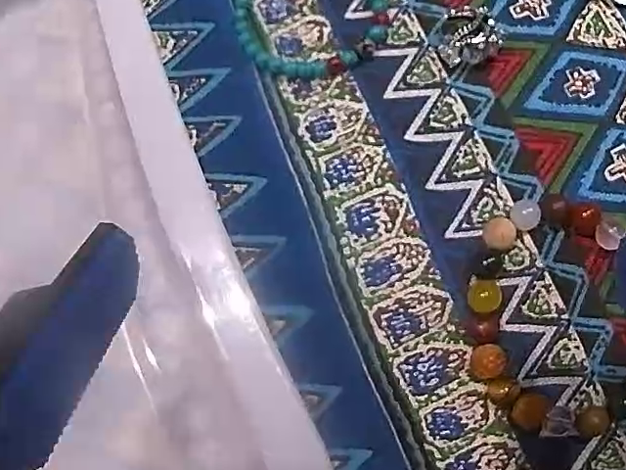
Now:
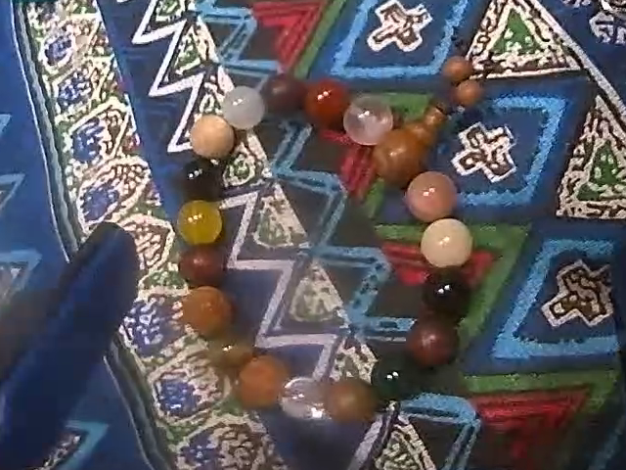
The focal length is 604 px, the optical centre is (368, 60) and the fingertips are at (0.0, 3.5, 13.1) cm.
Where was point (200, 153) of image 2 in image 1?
[492, 245]
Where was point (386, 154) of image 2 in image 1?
[618, 255]
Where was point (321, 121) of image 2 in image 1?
[575, 229]
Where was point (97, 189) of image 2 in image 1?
[378, 261]
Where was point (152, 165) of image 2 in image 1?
[432, 247]
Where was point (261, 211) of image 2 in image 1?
[532, 291]
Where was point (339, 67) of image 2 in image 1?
[584, 189]
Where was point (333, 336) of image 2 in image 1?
[578, 378]
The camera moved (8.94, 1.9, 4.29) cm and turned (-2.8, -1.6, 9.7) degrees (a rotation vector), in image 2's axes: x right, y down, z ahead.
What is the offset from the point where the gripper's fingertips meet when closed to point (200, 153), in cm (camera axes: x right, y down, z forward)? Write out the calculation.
Same point in image 1: (492, 245)
Lens distortion: small
Corrected for the turn = (492, 245) rotated by (2.8, 1.6, -9.7) degrees = (535, 190)
Parallax in x = 535 - 200 = 335 px
Pixels from centre = 535 - 368 = 167 px
Depth = (focal length * move right - pixels from centre * move ahead) / parallax = (604 * 8.94 - 167 * 4.29) / 335 = (5399.76 - 716.43) / 335 = 4683.33 / 335 = 14.0 cm
Right of the camera ~ -4.1 cm
Down from the camera ~ 2.2 cm
Offset = (right, down, depth) - fingertips = (-4.1, 2.2, 14.0) - (0.0, 3.5, 13.1) = (-4.1, -1.3, 0.9) cm
Would the fingertips close on that exact spot? maybe
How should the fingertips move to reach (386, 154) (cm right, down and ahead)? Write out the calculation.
Same point in image 1: (618, 255)
Lens distortion: too large to triangulate
Depth ~ 12.7 cm
Right of the camera = (x - centre x) * depth / focal length = (386 - 368) * 12.7 / 604 = 0.4 cm
Down from the camera = (y - centre y) * depth / focal length = (154 - 60) * 12.7 / 604 = 2.0 cm
Offset = (right, down, depth) - fingertips = (0.4, 2.0, 12.7) - (0.0, 3.5, 13.1) = (0.4, -1.5, -0.4) cm
Would the fingertips close on that exact spot? maybe
